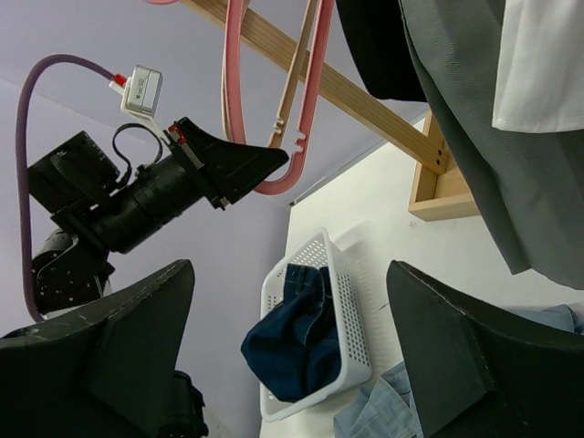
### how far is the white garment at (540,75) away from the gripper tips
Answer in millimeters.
155

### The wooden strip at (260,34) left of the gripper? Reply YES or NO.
YES

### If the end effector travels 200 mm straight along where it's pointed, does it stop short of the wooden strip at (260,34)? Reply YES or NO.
YES

